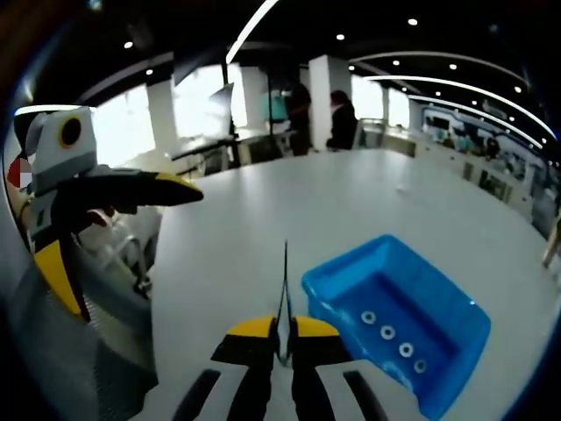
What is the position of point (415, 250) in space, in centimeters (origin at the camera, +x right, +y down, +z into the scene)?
(21.1, 4.0, 23.7)

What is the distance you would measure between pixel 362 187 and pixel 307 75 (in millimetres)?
4331

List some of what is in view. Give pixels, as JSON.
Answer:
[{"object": "blue container", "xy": [443, 303]}]

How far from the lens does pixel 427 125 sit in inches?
119.79

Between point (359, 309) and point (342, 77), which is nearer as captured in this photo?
point (359, 309)

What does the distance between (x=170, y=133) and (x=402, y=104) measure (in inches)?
247.88

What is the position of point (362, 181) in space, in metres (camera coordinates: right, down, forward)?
(0.229, -0.126, 0.488)

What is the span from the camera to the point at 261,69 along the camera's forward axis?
1.319m

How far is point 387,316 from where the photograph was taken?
157 mm

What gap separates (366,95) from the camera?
3.512m

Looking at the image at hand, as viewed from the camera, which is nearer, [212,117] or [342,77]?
[212,117]

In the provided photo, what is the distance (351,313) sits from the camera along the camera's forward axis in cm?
16.8

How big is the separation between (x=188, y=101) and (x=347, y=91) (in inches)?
122.86

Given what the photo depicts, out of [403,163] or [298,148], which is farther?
[298,148]

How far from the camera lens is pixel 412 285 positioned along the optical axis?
162 mm

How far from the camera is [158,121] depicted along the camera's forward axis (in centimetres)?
260.7

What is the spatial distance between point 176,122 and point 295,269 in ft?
12.811

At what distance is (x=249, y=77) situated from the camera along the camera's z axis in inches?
114.16
